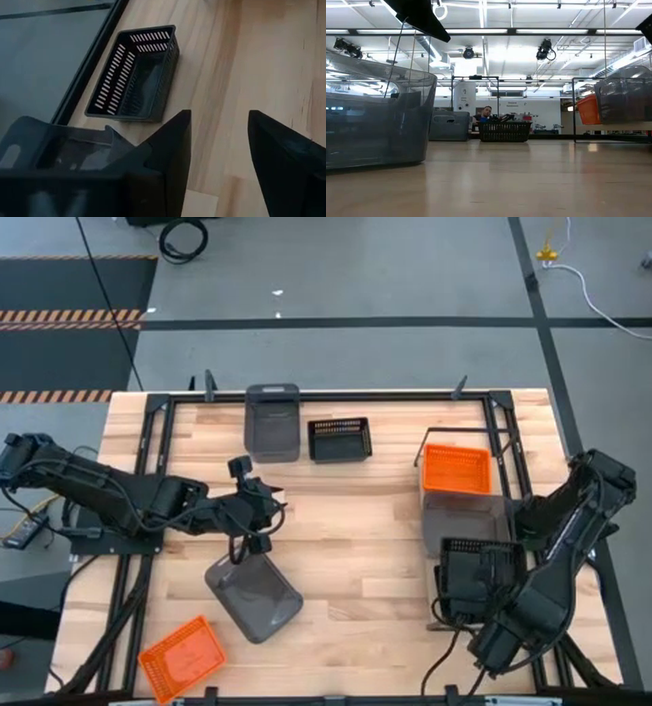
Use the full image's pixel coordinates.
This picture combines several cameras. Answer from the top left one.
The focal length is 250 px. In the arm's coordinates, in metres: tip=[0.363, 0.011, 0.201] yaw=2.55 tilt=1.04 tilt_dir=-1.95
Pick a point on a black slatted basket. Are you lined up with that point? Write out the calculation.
Black slatted basket: at (135, 73)
Where the gripper would land if lowered vertically: (277, 209)
Offset right in the picture: about -0.202 m
Offset up in the picture: about 0.228 m
Picture right, in the arm's axes = (cos(yaw), sin(yaw)) = (cos(2.55), sin(2.55)) = (-0.830, 0.558)
Picture up, in the arm's axes = (-sin(yaw), cos(yaw)) = (-0.558, -0.830)
Move = offset right * picture right + offset up * picture up = -0.202 * (-0.830, 0.558) + 0.228 * (-0.558, -0.830) = (0.040, -0.302) m
Goal = tip + move = (0.363, 0.011) + (0.040, -0.302) = (0.403, -0.291) m
Distance to move = sqrt(0.040^2 + (-0.302)^2) = 0.305 m
Lined up (within 0.02 m)? 0.305 >= 0.02, so no
